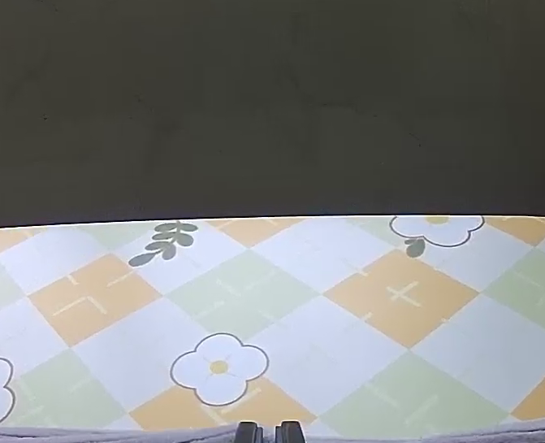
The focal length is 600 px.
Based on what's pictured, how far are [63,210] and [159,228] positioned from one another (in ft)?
2.556

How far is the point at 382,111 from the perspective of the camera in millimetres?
940

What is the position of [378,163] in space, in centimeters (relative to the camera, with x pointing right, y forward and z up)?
(17.5, 98.4, 9.6)

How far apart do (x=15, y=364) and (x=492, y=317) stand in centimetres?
23.1

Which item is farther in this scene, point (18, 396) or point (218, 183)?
point (218, 183)

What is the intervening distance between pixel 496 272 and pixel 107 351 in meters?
0.199

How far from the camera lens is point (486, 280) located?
295mm

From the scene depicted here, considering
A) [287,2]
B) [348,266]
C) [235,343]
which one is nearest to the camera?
[235,343]

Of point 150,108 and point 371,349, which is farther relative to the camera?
point 150,108

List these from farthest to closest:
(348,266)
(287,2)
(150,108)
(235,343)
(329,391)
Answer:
(150,108), (287,2), (348,266), (235,343), (329,391)

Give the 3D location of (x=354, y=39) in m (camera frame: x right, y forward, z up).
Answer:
(0.123, 0.882, 0.277)

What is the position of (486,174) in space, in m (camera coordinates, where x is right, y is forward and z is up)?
(0.361, 0.977, 0.085)

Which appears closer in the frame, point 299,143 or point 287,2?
point 287,2

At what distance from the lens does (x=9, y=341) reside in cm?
28.2

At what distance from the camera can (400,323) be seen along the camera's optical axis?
0.901 feet

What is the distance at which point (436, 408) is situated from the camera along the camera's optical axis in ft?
0.762

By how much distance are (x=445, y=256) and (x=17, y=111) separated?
0.870 m

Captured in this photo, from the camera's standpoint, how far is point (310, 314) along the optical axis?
284 millimetres

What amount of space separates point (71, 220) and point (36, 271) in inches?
30.88

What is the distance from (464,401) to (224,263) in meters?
0.147

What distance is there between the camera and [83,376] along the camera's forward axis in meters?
0.259

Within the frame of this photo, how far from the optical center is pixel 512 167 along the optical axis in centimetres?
96.7

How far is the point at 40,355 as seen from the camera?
0.896 ft
